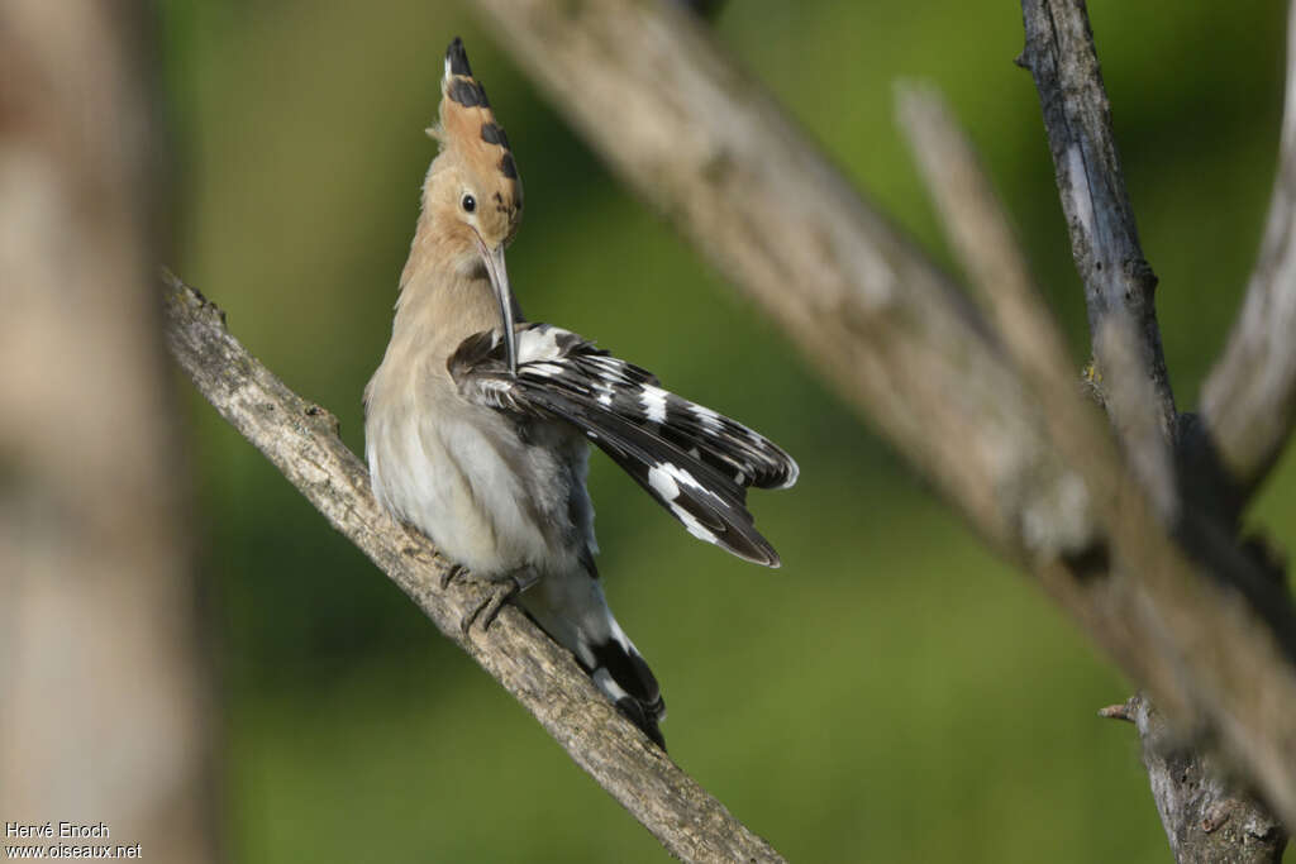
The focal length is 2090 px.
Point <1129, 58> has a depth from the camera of 962 mm.
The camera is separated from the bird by 700 mm.
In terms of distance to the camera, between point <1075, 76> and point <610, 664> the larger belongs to point <610, 664>.
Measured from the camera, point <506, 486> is 685 mm away.
